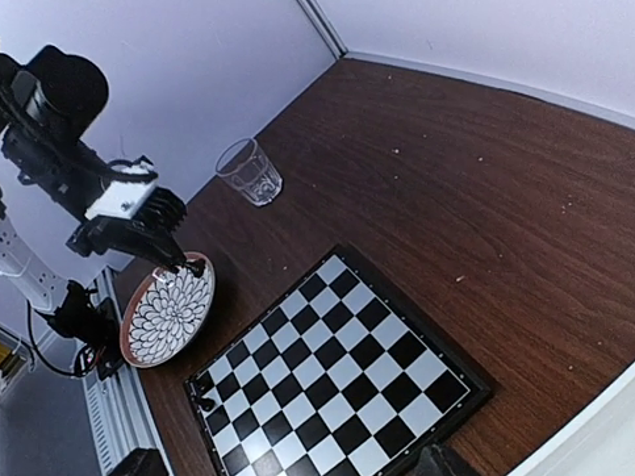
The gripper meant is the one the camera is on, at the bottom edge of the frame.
Query: the depth at the board located at (328, 396)? I need it in centimeters. No need to be exact. Reply in plain English.
Result: The distance from the camera to the board located at (328, 396) is 44 cm.
Query: lateral delta fingertips to the board located at (328, 396)
I need it in centimeters. No need to be exact. Reply in plain English.
Result: The left/right gap between the gripper fingers and the board located at (328, 396) measures 4 cm right.
